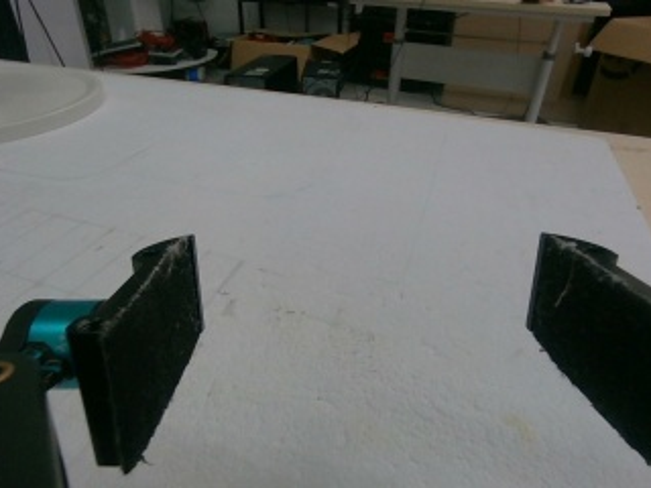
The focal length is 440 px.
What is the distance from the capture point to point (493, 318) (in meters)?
0.18

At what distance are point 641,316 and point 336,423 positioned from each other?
10.0 cm

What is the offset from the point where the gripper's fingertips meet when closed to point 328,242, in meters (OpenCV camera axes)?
(-0.006, -0.007, 0.116)

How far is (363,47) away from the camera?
271.1 cm

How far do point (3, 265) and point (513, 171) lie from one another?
11.96 inches

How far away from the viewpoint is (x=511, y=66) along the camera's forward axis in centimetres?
173.6

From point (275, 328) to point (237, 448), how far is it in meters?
0.05

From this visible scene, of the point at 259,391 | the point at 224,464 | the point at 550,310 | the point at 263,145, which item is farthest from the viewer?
the point at 263,145

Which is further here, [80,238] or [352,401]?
[80,238]

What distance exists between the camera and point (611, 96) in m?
1.96

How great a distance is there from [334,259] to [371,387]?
7.6 cm

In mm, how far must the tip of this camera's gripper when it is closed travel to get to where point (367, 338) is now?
69

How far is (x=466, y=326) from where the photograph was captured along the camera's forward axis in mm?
181

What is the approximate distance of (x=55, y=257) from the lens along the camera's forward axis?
0.695ft

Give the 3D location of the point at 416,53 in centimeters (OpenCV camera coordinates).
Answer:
(38.1, -80.1, 186.0)

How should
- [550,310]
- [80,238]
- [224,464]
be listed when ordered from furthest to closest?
[80,238] → [224,464] → [550,310]

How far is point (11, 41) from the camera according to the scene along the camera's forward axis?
1207 mm

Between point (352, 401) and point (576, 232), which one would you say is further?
point (576, 232)

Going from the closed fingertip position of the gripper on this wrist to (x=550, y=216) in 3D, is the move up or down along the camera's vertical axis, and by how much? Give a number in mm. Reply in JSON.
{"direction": "up", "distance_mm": 22}

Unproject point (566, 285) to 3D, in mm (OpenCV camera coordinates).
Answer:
(46, 8, 84)

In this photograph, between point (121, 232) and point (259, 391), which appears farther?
point (121, 232)

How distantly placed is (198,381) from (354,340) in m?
0.06

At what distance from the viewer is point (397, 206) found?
0.853ft

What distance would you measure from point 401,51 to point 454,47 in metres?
0.21

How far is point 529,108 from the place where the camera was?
1.73 m

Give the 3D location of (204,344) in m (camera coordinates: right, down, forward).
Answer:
(-0.046, 0.039, 0.169)

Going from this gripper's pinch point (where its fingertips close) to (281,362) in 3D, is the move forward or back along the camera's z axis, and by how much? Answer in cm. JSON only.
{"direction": "forward", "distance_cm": 5.0}
